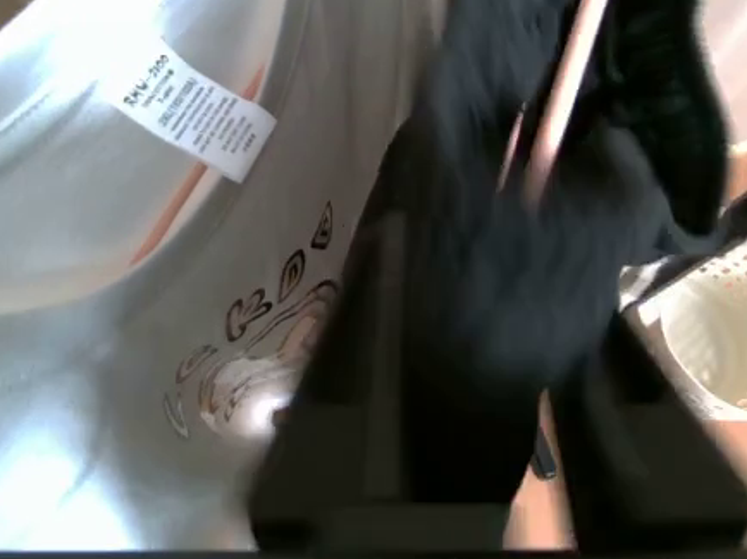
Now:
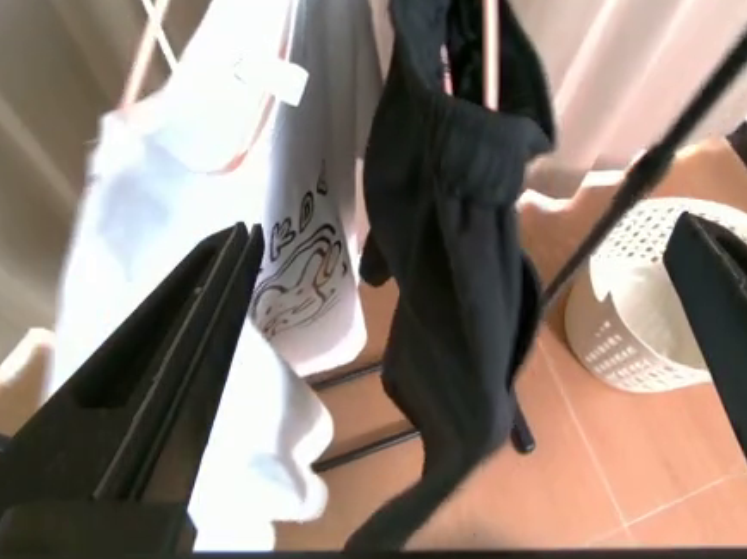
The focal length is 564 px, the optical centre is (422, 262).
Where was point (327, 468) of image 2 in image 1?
hidden
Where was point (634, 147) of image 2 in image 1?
hidden
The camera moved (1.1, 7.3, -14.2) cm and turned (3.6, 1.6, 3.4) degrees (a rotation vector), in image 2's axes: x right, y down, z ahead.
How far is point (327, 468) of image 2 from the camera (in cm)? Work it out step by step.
Match in image 1: hidden, so can't triangulate
Depth: about 107.8 cm
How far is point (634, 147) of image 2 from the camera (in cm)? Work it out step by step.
Match in image 1: hidden, so can't triangulate
Depth: about 117.2 cm
